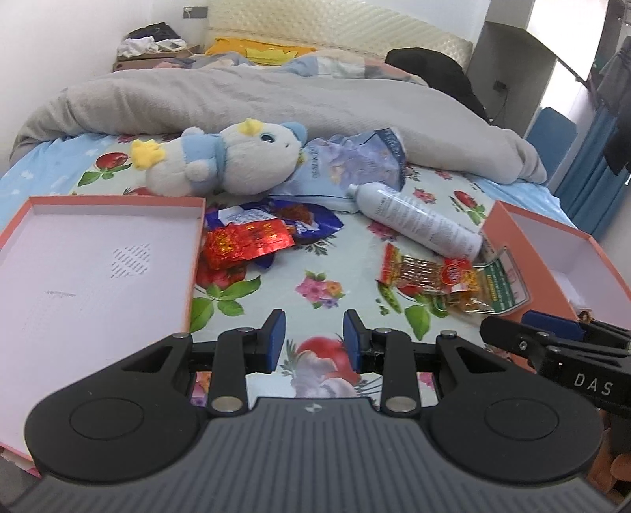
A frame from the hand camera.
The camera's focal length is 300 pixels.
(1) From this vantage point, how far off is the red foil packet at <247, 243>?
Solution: ~33.9 centimetres.
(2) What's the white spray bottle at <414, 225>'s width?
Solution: ~5.8 centimetres.
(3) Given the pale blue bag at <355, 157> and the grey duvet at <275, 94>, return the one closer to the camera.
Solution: The pale blue bag.
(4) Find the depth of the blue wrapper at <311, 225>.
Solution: ~43.2 centimetres.
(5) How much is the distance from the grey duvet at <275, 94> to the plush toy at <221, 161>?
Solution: ~39.1 centimetres.
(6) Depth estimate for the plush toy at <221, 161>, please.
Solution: ~37.0 centimetres.
